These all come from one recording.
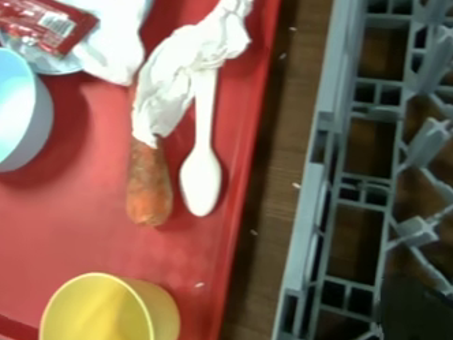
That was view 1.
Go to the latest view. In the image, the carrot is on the left.
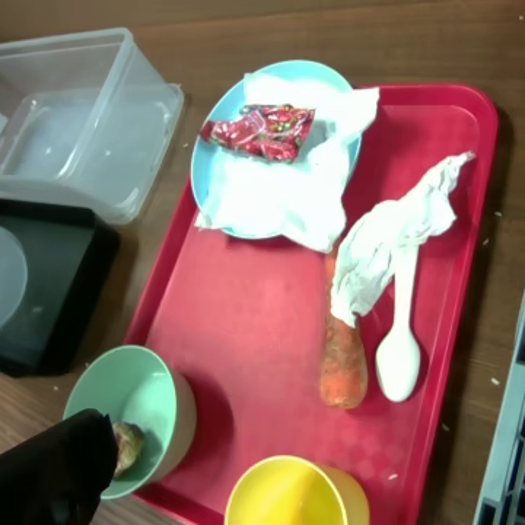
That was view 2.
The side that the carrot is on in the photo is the right.
